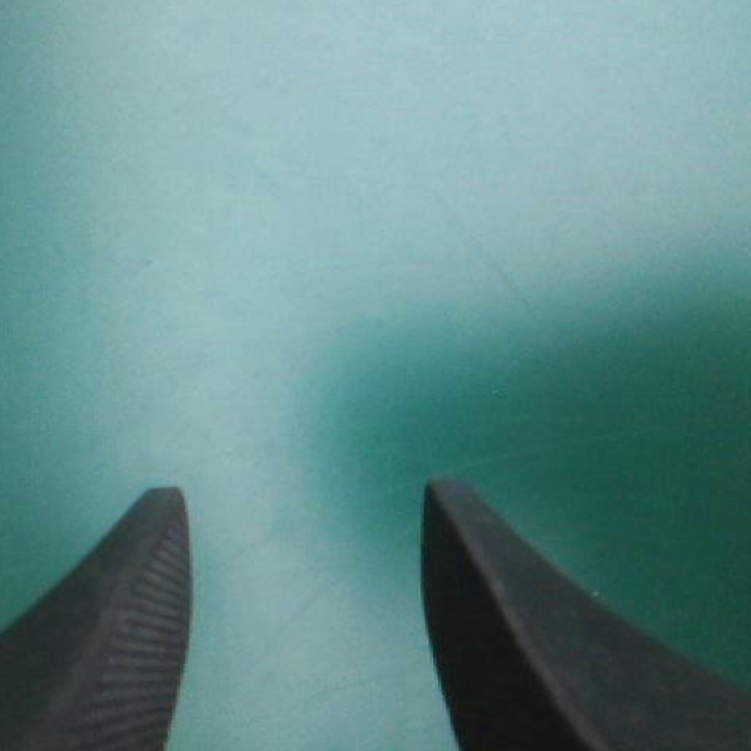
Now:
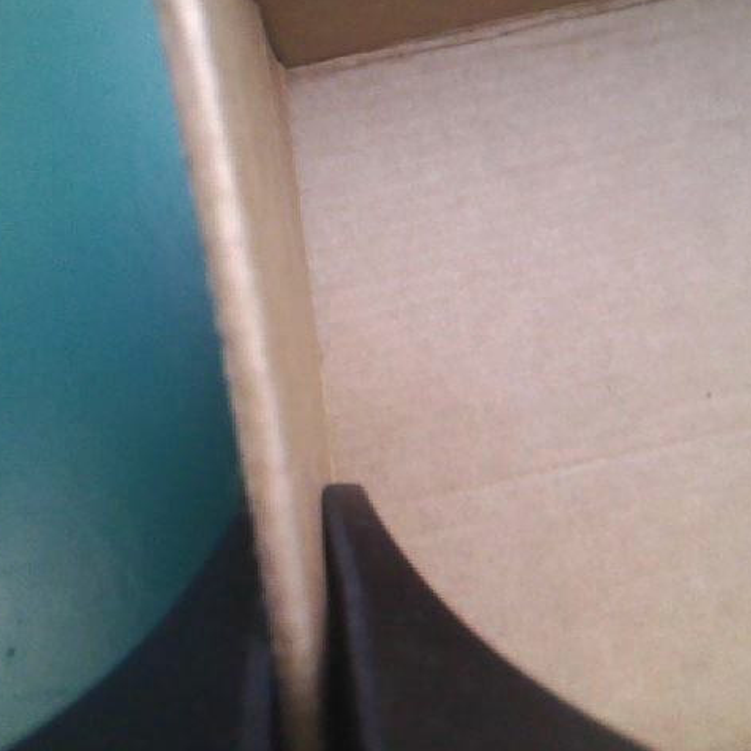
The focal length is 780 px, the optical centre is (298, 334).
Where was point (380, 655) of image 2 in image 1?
on the gripper
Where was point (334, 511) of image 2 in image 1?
on the gripper
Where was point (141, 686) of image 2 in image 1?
on the gripper
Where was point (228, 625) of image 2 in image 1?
on the gripper
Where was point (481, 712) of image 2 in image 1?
on the gripper
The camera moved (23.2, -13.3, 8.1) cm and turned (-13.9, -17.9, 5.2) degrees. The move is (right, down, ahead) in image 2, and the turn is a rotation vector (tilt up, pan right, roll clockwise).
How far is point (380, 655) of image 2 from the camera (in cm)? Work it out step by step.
Same point in image 1: it moves with the camera, so can't triangulate
Depth by eye ≈ 7.3 cm
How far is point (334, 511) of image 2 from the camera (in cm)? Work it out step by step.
Same point in image 1: it moves with the camera, so can't triangulate
Depth by eye ≈ 10.4 cm
